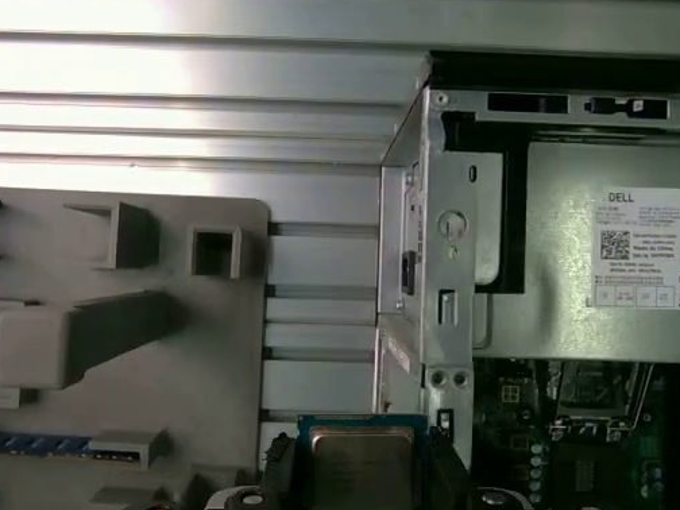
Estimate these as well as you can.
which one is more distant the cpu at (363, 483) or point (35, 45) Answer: Probably point (35, 45).
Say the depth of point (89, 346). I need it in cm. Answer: I'd say 22.0 centimeters.
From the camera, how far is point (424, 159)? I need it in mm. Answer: Somewhere near 177 millimeters.
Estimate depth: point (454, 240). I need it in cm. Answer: The depth is 17.2 centimeters.
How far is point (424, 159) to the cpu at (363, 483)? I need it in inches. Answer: Roughly 4.0 inches in a straight line.
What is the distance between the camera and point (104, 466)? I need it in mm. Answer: It's about 331 millimeters away.
